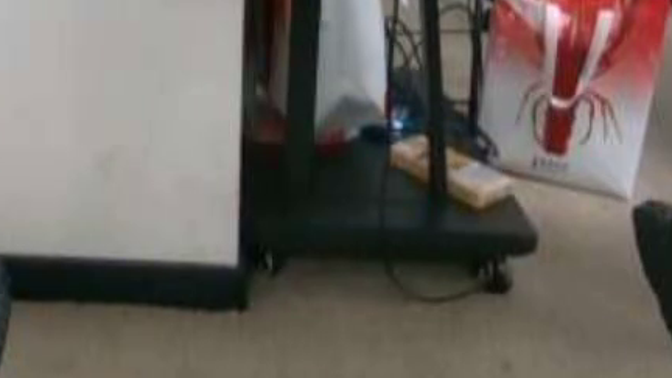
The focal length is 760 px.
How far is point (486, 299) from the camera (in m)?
1.06
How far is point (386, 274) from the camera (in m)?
1.09
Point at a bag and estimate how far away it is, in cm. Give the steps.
Pixel: (577, 21)
Endpoints: (488, 54), (653, 84)
Size in the image = √((653 - 488)² + (84 - 54)²) = 168 px
Physical size ≈ 28.0 cm
Distance = focal length · physical size / size in the image = 760 · 28.0 / 168 = 126.7 cm
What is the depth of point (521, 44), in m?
1.36
